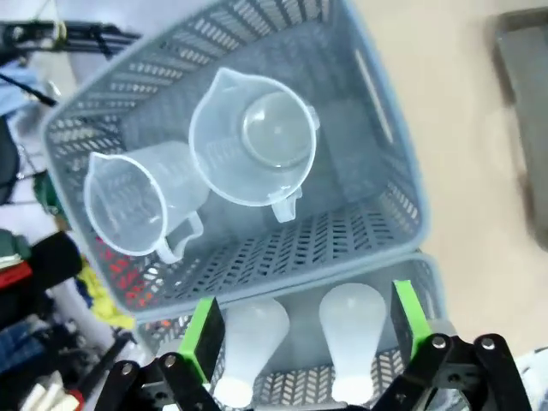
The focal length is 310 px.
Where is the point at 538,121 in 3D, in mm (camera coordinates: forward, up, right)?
(260, 105, 309)

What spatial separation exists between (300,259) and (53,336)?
7.420 feet

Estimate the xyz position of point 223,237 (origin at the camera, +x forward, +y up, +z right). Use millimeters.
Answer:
(374, -33, -63)

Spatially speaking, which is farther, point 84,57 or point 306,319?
point 84,57

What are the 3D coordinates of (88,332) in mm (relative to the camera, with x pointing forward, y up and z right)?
(1847, -887, -1356)

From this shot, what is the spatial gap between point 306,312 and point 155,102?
0.325 meters

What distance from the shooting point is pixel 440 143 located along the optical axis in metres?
0.301

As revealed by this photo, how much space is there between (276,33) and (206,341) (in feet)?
0.980

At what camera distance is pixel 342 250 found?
0.246 metres

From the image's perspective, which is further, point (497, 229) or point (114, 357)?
point (114, 357)

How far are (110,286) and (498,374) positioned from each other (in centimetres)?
32.4

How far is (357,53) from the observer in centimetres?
22.4

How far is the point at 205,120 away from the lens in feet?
0.773

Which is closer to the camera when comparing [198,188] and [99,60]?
[198,188]

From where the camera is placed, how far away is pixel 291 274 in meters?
0.241

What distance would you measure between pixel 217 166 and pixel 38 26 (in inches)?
35.45

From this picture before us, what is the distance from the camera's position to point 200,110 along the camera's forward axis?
221mm

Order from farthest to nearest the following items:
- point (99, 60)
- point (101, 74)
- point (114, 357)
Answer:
point (114, 357) > point (99, 60) > point (101, 74)

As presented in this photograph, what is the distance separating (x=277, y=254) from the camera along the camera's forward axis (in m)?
0.290

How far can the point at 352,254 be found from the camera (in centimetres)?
23.2

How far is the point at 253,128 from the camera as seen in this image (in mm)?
330

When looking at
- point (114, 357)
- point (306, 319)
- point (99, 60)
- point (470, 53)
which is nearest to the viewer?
point (470, 53)

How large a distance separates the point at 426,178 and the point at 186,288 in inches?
11.12
